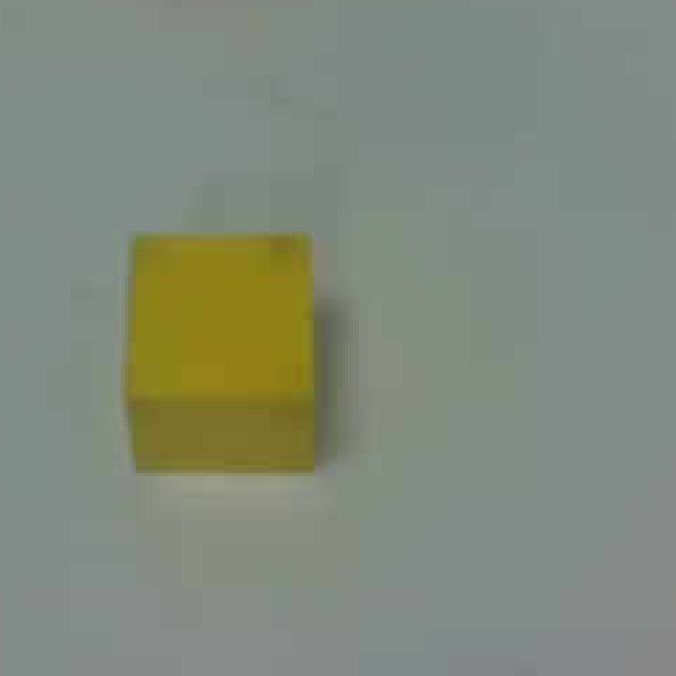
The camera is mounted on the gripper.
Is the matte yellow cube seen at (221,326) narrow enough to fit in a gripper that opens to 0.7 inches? No.
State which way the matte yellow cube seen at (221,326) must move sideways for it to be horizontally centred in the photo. right
